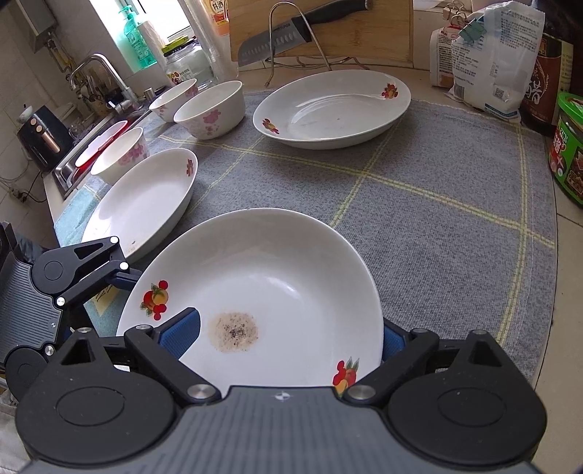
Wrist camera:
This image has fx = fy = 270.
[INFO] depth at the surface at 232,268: 0.185 meters.
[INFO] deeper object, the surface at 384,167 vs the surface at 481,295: The surface at 384,167.
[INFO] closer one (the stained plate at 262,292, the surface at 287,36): The stained plate at 262,292.
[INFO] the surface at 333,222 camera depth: 0.209 meters.
